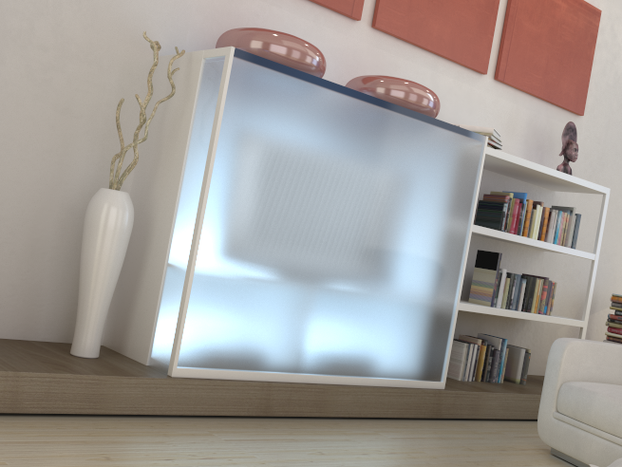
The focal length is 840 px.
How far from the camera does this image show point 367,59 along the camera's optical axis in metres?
4.87

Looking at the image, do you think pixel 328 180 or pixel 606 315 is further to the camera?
pixel 606 315

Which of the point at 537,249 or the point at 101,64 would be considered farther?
the point at 537,249

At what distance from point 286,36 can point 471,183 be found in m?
1.34

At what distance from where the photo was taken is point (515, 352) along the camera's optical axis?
5.40 metres

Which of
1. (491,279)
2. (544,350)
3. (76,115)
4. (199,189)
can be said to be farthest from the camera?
(544,350)

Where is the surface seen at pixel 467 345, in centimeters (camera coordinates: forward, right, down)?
(504, 95, 67)

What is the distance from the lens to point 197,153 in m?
3.63

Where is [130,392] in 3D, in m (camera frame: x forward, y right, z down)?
(3.37, -0.71, 0.63)

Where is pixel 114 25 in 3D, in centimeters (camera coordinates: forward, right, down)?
(393, -90, -96)

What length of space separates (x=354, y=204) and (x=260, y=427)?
1137 millimetres

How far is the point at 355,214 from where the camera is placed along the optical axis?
403cm

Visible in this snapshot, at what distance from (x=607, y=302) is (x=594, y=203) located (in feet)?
2.73

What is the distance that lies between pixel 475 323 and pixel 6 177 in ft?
10.6

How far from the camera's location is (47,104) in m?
3.78

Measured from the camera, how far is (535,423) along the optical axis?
16.1 ft

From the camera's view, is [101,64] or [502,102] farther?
[502,102]

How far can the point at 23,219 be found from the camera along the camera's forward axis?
12.4 ft

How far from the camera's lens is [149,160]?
3.95 m

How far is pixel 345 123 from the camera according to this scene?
12.9 ft

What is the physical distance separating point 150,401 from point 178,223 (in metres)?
0.76

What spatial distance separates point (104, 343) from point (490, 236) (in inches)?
102

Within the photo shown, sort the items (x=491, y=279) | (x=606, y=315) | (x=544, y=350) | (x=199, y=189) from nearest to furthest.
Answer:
(x=199, y=189) < (x=491, y=279) < (x=544, y=350) < (x=606, y=315)
